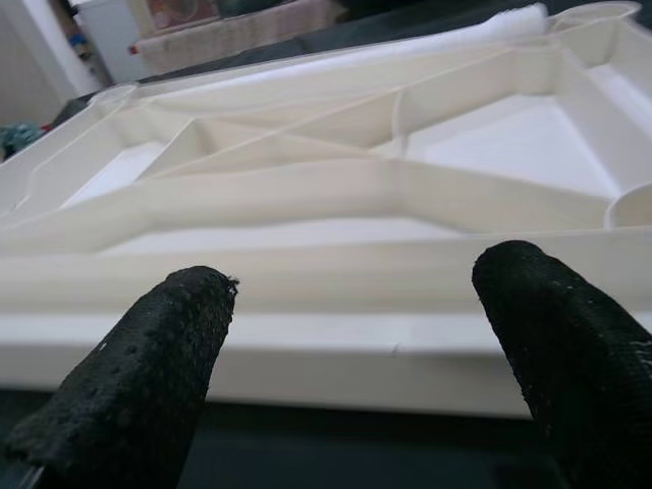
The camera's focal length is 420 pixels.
Of the two, the spot at (65, 127) and the spot at (163, 302), the farther is the spot at (65, 127).
The spot at (145, 306) sits 7.5 cm from the camera.
The camera sees the spot at (96, 100) at a depth of 36.6 cm.
